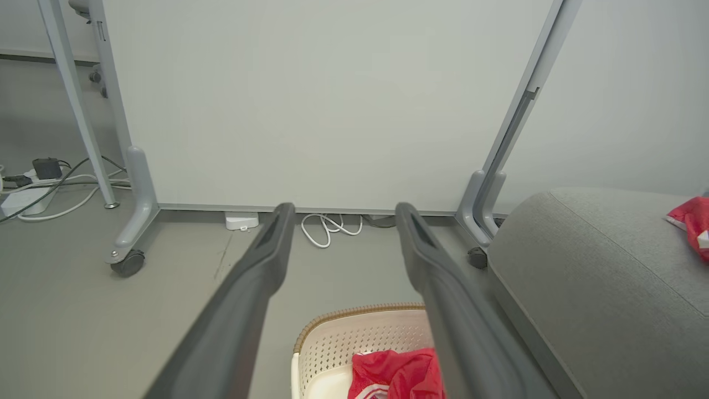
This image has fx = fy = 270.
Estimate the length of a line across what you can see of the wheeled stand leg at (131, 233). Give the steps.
Physical size: about 27.9 cm
Endpoints: (123, 276), (146, 161)
Apparent size = sqrt((146 - 123)^2 + (276 - 161)^2) = 117 px
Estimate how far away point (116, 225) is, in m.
0.731
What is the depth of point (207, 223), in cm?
79.7
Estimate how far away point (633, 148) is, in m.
0.871
